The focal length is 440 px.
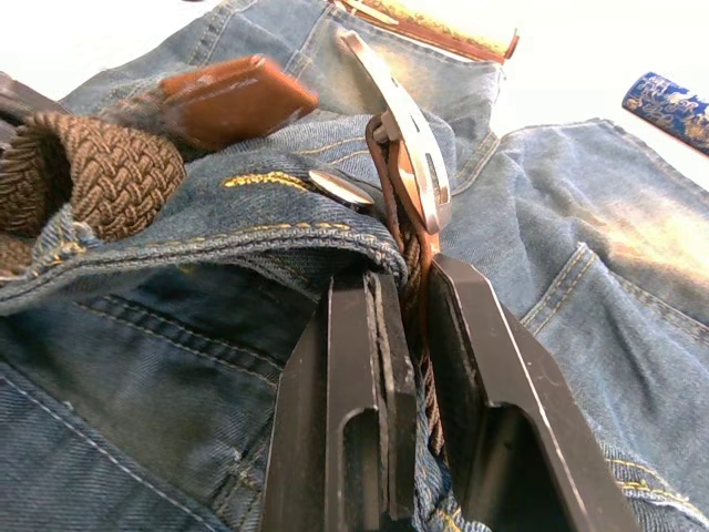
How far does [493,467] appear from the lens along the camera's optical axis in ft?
0.208

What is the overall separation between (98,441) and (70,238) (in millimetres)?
66

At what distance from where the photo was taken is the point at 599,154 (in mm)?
359

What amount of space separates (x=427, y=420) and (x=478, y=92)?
1.018ft

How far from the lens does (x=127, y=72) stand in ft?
0.938

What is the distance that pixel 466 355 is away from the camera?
66 mm

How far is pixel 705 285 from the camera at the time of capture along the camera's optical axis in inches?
9.89

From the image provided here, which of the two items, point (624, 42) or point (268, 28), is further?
point (624, 42)

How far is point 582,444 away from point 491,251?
16.9 centimetres

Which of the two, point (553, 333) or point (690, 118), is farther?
point (690, 118)

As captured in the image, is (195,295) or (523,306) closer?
(195,295)

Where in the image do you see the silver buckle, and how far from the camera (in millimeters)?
(411,144), 95 millimeters

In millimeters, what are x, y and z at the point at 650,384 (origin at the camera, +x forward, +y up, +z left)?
(188, -53, -131)

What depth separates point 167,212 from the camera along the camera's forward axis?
104 mm

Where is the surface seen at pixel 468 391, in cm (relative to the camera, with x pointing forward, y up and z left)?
(6.3, -1.9, -1.7)

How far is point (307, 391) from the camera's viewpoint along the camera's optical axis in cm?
6.2

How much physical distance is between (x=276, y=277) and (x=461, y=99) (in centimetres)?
31.0

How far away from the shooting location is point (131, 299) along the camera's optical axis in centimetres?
14.8
